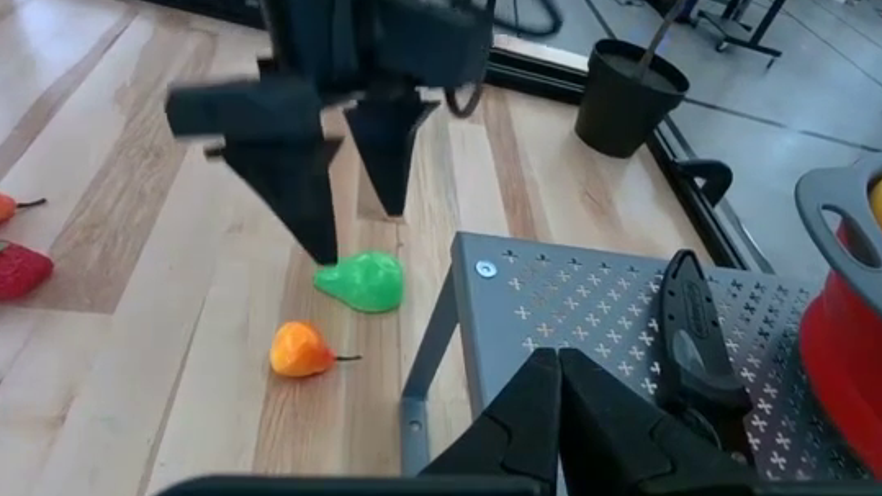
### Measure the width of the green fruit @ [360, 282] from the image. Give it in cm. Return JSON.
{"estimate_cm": 4}

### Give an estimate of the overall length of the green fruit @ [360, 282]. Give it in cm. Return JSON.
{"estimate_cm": 6}

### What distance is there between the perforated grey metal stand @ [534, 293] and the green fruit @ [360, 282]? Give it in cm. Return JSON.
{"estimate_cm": 17}

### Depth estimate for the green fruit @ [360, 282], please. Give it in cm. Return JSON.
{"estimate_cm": 36}

